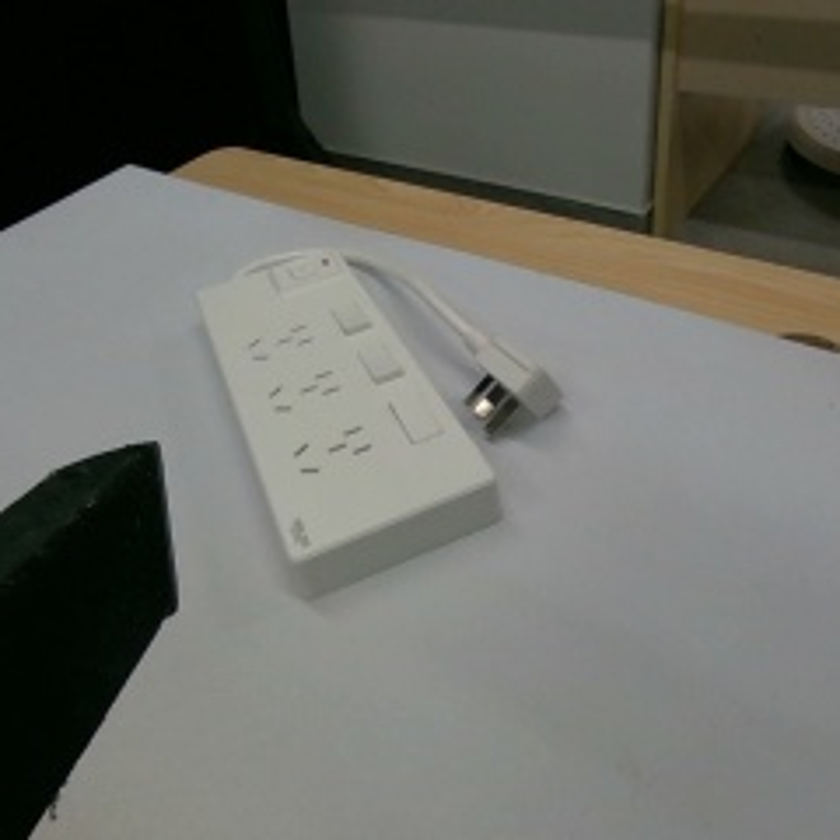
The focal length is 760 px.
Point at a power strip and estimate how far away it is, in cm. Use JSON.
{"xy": [372, 467], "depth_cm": 30.9}
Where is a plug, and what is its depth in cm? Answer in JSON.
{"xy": [516, 386], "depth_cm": 32.8}
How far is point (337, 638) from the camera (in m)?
0.280
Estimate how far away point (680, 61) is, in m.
1.358
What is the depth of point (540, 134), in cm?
157.3
